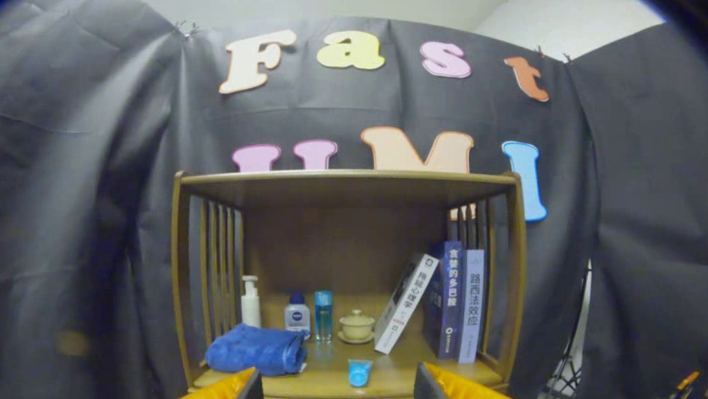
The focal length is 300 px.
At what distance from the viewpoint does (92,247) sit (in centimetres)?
70.1

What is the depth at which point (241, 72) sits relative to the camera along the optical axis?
1372 millimetres

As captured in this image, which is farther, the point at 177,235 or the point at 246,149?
the point at 246,149

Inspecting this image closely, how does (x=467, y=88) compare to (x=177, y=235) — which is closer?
(x=177, y=235)

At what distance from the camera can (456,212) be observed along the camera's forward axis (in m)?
0.949

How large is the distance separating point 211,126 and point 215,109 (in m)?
0.109

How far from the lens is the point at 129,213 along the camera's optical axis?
3.045 ft

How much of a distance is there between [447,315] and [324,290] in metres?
0.419

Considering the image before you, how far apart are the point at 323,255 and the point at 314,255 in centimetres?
3.0

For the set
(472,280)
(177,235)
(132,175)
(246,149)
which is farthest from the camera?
(246,149)

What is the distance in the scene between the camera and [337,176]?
574 mm

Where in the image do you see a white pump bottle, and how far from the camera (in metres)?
(250,301), 0.771 metres

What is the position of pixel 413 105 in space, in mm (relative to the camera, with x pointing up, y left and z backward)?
(537, -287, -1387)

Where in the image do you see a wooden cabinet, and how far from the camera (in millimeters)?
(346, 300), 926 millimeters

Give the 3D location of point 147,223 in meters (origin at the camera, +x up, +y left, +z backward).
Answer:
(-0.066, 0.816, -0.987)

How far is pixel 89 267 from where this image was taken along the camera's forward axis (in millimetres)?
662

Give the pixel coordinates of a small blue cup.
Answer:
[359, 371]

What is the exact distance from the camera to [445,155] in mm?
1299

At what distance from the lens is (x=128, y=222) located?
0.919m

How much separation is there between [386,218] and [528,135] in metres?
1.076

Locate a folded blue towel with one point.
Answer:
(255,350)
